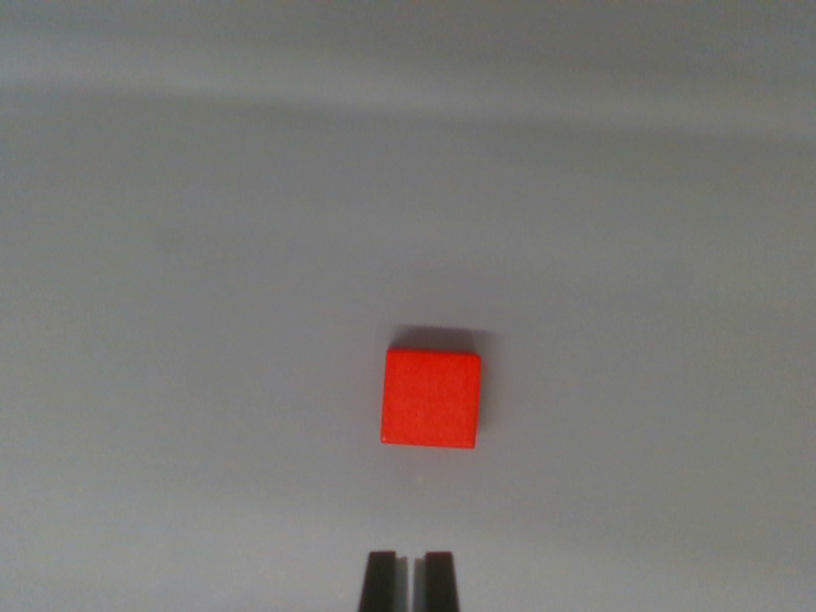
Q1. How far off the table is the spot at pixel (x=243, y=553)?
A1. Its height is 0in.

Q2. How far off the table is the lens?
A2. The camera is at 15in.

